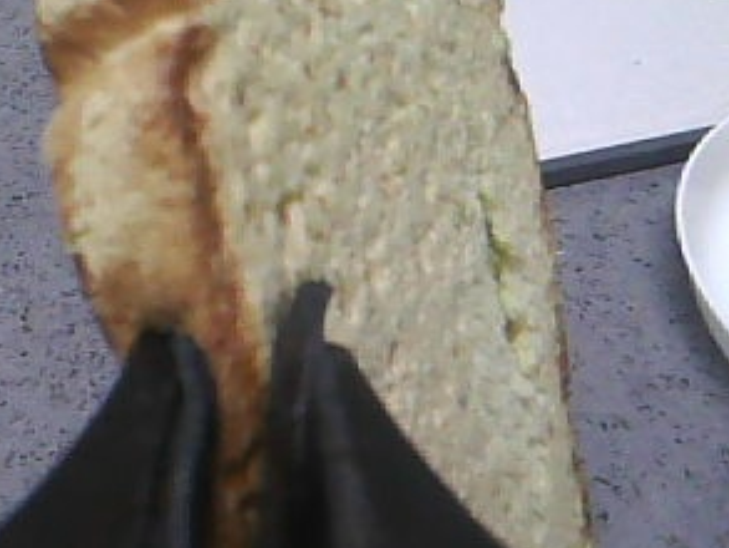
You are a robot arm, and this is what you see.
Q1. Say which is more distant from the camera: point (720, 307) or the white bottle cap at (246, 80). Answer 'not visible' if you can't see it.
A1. not visible

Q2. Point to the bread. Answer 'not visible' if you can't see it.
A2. (312, 180)

